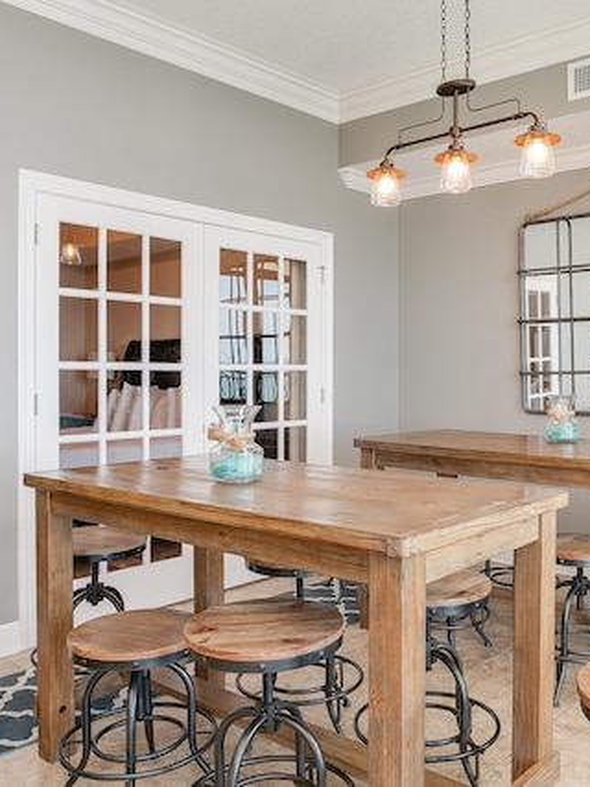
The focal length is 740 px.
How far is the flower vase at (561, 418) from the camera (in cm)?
337.8
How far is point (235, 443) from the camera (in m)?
2.221
